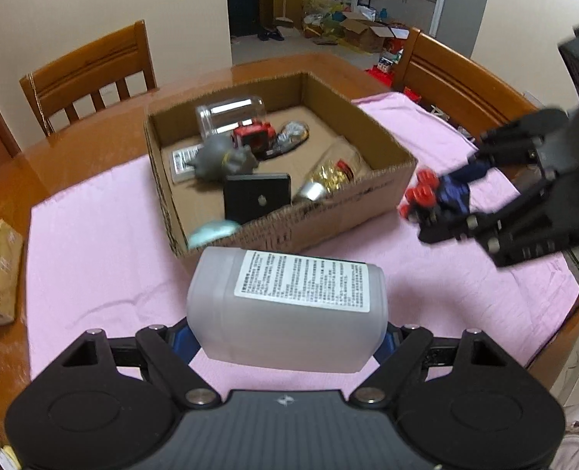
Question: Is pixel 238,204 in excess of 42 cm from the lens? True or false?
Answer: false

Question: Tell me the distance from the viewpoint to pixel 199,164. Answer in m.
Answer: 0.300 m from the camera.

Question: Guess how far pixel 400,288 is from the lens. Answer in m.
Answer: Estimated at 0.276 m.

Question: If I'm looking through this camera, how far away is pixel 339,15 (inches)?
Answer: Approximately 102.9 in.

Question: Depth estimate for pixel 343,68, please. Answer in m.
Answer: Looks like 0.581 m.

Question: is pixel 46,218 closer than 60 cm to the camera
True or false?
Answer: true

